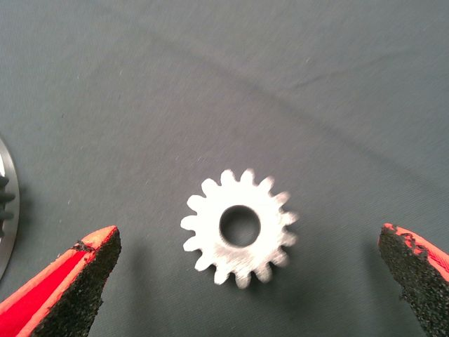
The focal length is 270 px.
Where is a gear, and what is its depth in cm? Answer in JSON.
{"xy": [233, 259], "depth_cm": 10.1}
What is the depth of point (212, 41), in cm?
15.0
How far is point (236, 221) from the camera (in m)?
0.122
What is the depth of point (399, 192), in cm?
13.1
